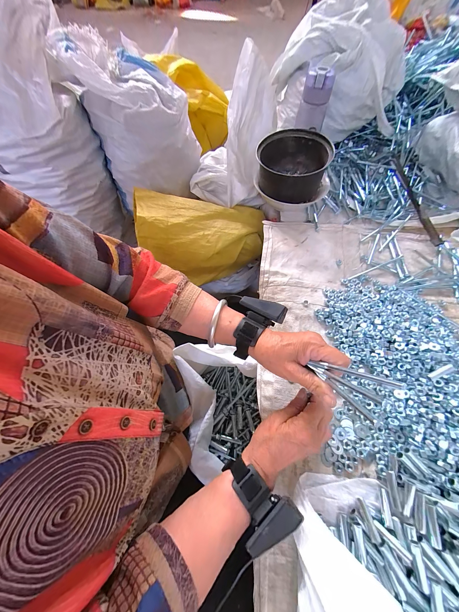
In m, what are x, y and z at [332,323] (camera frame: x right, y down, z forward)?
(0.209, 0.035, 0.438)

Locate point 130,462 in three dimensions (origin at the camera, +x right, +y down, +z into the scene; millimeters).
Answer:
(-109, 173, 239)

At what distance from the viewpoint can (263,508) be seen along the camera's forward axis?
26.6cm

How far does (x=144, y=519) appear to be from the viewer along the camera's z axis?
316 mm

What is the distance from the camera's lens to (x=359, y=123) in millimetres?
677

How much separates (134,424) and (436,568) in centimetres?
41.0

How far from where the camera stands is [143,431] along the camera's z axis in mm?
259

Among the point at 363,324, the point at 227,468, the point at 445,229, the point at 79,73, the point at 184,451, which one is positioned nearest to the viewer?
the point at 227,468

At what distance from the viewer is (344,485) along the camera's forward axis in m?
0.319

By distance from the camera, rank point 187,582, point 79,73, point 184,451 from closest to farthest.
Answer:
point 187,582, point 184,451, point 79,73

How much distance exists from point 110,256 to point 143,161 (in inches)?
16.35

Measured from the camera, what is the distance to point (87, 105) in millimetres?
509

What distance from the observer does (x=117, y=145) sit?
0.534 meters

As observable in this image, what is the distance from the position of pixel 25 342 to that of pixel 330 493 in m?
0.420

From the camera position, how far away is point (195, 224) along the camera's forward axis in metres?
0.560

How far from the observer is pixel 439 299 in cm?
47.8

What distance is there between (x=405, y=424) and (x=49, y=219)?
557mm

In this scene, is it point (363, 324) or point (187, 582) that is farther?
point (363, 324)

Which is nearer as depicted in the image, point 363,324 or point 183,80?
point 363,324

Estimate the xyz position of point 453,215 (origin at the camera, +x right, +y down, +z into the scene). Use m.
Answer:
(0.605, -0.243, 0.586)

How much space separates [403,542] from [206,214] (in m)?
0.676

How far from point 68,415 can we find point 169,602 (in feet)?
0.676

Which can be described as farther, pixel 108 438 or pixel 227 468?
pixel 227 468
